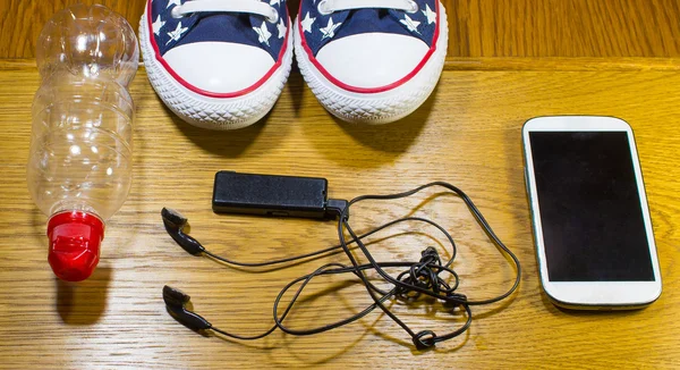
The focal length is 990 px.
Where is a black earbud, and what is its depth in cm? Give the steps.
Location: (177, 232)
Edge pixels: (163, 208), (197, 254)
Size in pixels = √((197 − 163)² + (254 − 208)²) = 57 px
Real size ≈ 3.8 cm
Depth = focal length × real size / size in pixels = 990 × 3.8 / 57 = 66.0 cm
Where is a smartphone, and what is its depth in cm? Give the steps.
Location: (591, 213)
Edge pixels: (566, 116), (613, 307)
Size in pixels = √((613 − 566)² + (307 − 116)²) = 197 px
Real size ≈ 13.3 cm
Depth = focal length × real size / size in pixels = 990 × 13.3 / 197 = 66.8 cm
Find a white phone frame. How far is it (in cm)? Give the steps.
Location: (591, 288)
Edge pixels: (563, 116), (609, 307)
Size in pixels = √((609 − 563)² + (307 − 116)²) = 196 px
Real size ≈ 12.8 cm
Depth = focal length × real size / size in pixels = 990 × 12.8 / 196 = 64.7 cm
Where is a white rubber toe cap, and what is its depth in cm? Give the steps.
Location: (372, 58)
Edge pixels: (319, 62), (426, 52)
Size in pixels = √((426 − 319)² + (62 − 52)²) = 107 px
Real size ≈ 7.3 cm
Depth = focal length × real size / size in pixels = 990 × 7.3 / 107 = 67.5 cm
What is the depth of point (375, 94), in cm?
65.9
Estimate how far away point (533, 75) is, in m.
0.724
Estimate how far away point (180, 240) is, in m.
0.658
